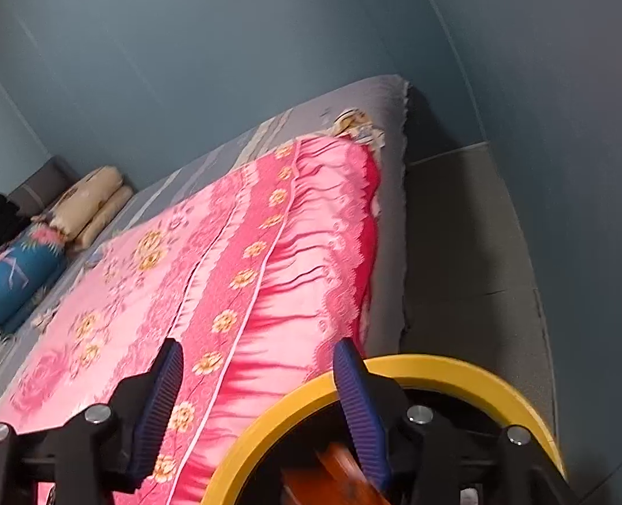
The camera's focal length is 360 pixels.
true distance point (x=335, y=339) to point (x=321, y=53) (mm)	1362
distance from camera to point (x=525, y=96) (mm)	483
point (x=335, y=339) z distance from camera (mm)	446
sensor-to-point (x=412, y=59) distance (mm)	1313
